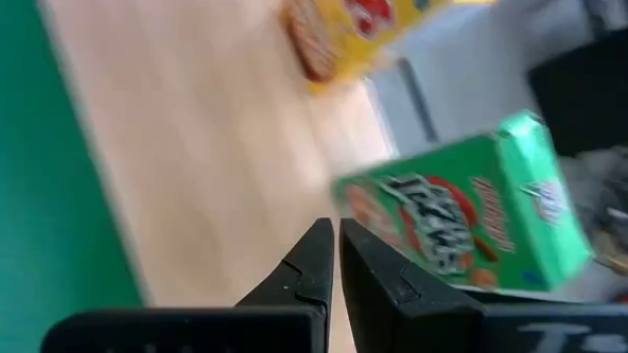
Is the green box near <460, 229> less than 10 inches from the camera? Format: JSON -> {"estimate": true}
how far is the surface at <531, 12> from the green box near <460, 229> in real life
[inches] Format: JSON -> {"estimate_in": 106.4}
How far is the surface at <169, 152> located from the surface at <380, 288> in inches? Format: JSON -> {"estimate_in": 6.5}
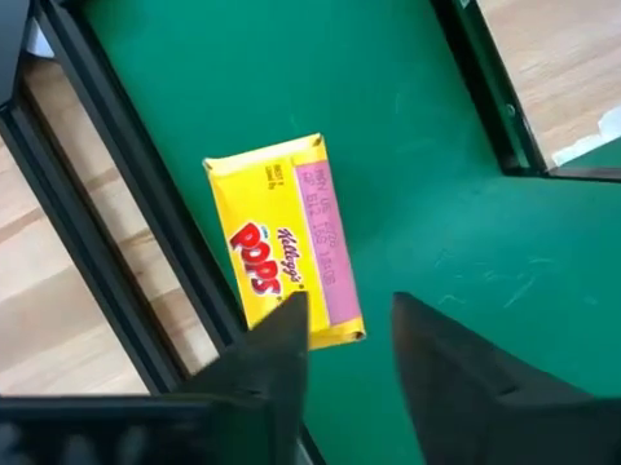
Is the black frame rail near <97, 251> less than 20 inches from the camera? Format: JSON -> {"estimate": true}
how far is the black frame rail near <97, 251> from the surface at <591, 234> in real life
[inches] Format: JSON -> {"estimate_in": 12.1}
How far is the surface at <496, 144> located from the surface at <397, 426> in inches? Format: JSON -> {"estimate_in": 7.7}
